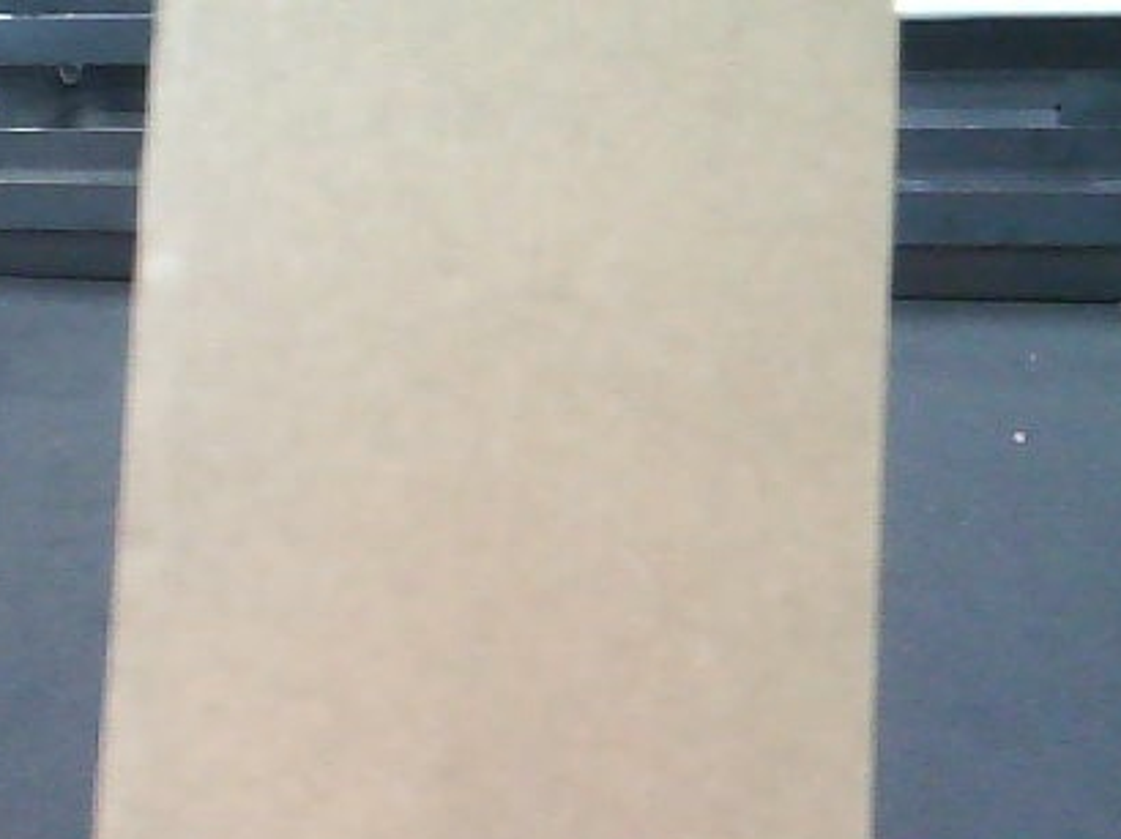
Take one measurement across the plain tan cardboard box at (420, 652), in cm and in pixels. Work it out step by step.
Real size ≈ 5.0 cm
Edge pixels: (111, 642), (873, 669)
Size in pixels = √((873 − 111)² + (669 − 642)²) = 762 px
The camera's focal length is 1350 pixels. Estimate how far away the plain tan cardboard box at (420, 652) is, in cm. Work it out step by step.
Depth = focal length × real size ÷ size in pixels = 1350 × 5.0 ÷ 762 = 8.9 cm
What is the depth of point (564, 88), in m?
0.09
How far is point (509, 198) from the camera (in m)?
0.09
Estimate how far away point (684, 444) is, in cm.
8.8
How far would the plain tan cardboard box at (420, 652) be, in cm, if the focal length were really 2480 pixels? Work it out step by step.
Depth = focal length × real size ÷ size in pixels = 2480 × 5.0 ÷ 762 = 16.3 cm
